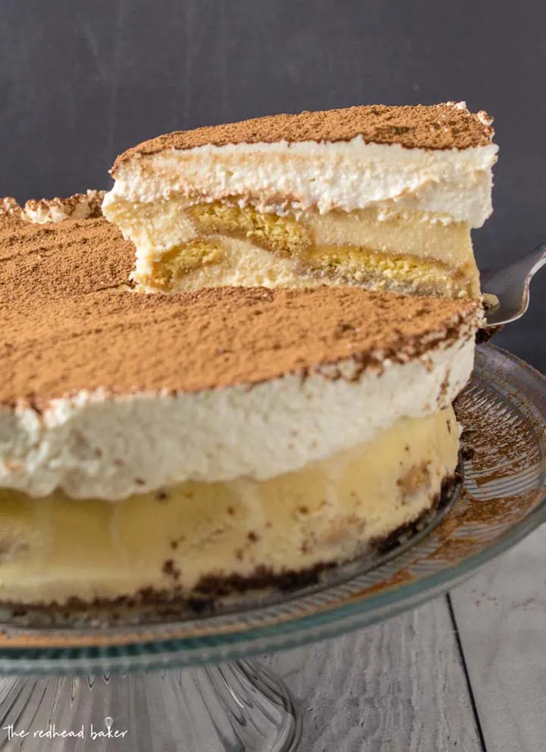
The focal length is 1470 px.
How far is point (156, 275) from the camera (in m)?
0.42
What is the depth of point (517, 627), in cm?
41.7
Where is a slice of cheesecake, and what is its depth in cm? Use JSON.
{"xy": [309, 202], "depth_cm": 40.0}
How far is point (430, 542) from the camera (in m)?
0.33
